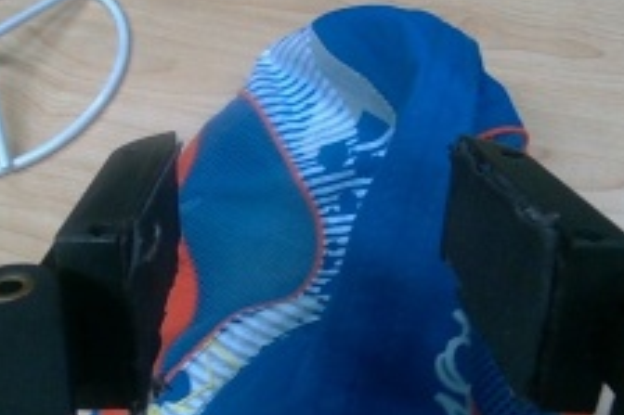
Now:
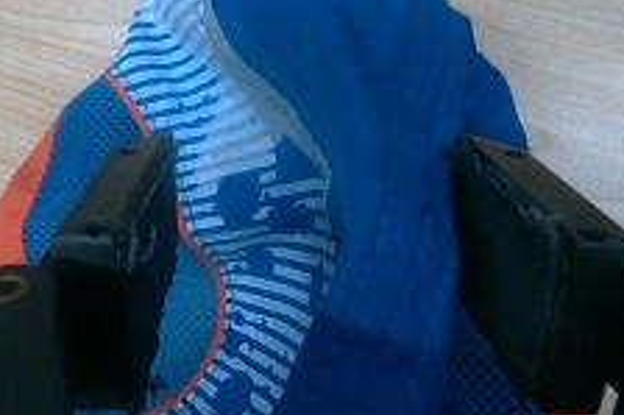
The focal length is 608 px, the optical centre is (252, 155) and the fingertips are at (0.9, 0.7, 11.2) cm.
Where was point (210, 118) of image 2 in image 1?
[311, 115]
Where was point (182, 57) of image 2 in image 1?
[292, 80]
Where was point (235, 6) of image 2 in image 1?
[331, 31]
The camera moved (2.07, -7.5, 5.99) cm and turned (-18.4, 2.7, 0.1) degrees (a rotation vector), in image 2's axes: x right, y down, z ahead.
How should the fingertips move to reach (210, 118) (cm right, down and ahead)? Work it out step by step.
Match in image 1: (311, 115)
Lens distortion: small
Corrected for the turn = (311, 115) rotated by (18.4, -2.7, -0.1) degrees = (285, -92)
Parallax in y = -92 - 118 = -210 px
Pixels from centre = -92 - 155 = -247 px
Depth = (focal length × move down - pixels from centre × move ahead) / parallax = (608 × (-7.5) - (-247) × 5.99) / (-210) = (-4560 - (-1479.53)) / (-210) = -3080.47 / (-210) = 14.7 cm
Right of the camera = (x - centre x) × depth / focal length = (210 - 252) × 14.7 / 608 = -1.0 cm
Down from the camera = (y - centre y) × depth / focal length = (118 - 155) × 14.7 / 608 = -0.9 cm
Offset = (right, down, depth) - fingertips = (-1.0, -0.9, 14.7) - (0.9, 0.7, 11.2) = (-1.9, -1.6, 3.5) cm
If I closed now, would that point be between the fingertips? no
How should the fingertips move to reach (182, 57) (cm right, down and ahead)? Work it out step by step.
Match in image 1: (292, 80)
Lens distortion: small
Corrected for the turn = (292, 80) rotated by (18.4, -2.7, -0.1) degrees = (265, -134)
Parallax in y = -134 - 57 = -191 px
Pixels from centre = -134 - 155 = -289 px
Depth = (focal length × move down - pixels from centre × move ahead) / parallax = (608 × (-7.5) - (-289) × 5.99) / (-191) = (-4560 - (-1731.11)) / (-191) = -2828.89 / (-191) = 14.8 cm
Right of the camera = (x - centre x) × depth / focal length = (182 - 252) × 14.8 / 608 = -1.7 cm
Down from the camera = (y - centre y) × depth / focal length = (57 - 155) × 14.8 / 608 = -2.4 cm
Offset = (right, down, depth) - fingertips = (-1.7, -2.4, 14.8) - (0.9, 0.7, 11.2) = (-2.6, -3.1, 3.6) cm
If I closed now, would that point be between the fingertips? no
